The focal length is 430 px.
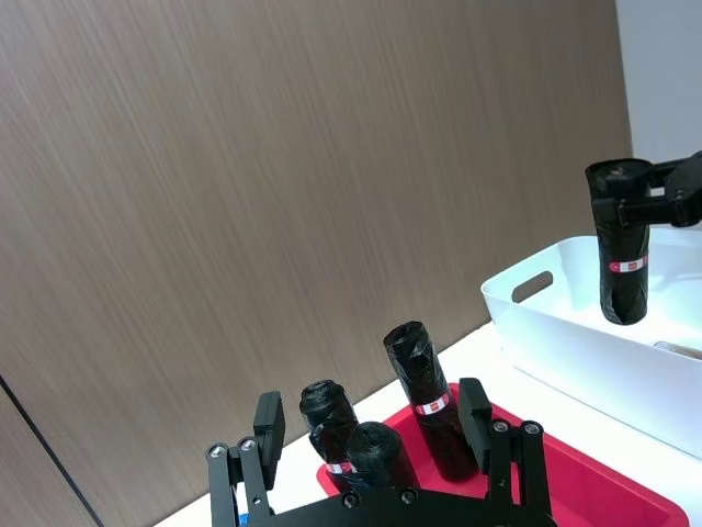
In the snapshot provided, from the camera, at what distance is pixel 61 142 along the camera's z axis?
0.429 meters

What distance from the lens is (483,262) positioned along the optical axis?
2.248 feet

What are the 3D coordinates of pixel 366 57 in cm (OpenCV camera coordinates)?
(1.8, -25.7, 55.5)

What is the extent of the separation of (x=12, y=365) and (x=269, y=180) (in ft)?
1.076

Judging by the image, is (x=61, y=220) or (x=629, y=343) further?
(x=61, y=220)

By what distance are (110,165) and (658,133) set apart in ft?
2.833

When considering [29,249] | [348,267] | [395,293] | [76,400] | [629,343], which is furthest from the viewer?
[395,293]

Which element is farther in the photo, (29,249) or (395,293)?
(395,293)

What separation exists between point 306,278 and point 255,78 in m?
0.248

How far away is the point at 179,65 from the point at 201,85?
29mm

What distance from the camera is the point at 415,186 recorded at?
2.005 ft

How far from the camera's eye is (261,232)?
52.6 centimetres

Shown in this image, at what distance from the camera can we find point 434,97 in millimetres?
606

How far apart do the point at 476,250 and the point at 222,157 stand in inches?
15.79

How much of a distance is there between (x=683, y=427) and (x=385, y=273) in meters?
0.361

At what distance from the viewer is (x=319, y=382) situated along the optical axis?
379 millimetres

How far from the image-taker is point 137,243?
0.469 metres

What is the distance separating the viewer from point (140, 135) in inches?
18.03

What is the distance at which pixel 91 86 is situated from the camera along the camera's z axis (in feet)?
1.425

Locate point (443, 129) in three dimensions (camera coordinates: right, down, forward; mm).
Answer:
(130, -184, 620)

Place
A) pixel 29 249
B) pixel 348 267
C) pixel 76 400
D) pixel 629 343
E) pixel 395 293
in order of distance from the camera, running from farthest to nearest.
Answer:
pixel 395 293 > pixel 348 267 > pixel 76 400 > pixel 29 249 > pixel 629 343

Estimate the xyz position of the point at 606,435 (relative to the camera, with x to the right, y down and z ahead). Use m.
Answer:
(0.256, 0.180, 0.434)

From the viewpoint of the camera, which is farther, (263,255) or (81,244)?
(263,255)
